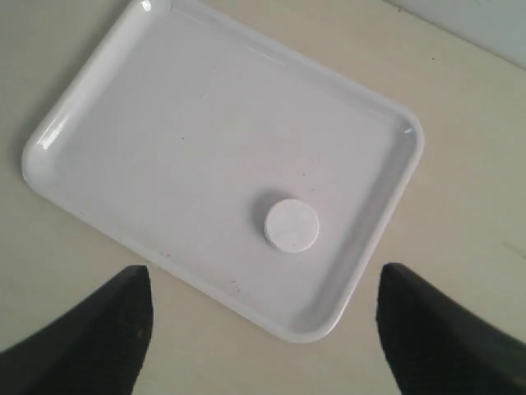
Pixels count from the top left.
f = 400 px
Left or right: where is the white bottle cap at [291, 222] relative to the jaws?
Right.
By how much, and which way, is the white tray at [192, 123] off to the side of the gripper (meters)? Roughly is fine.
0.05 meters to the left.
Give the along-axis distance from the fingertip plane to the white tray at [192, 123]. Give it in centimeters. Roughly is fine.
Approx. 22 centimeters.
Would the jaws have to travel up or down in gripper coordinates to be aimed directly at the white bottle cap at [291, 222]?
Down.
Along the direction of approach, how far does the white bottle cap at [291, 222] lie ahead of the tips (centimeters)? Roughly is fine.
Approx. 17 centimeters.
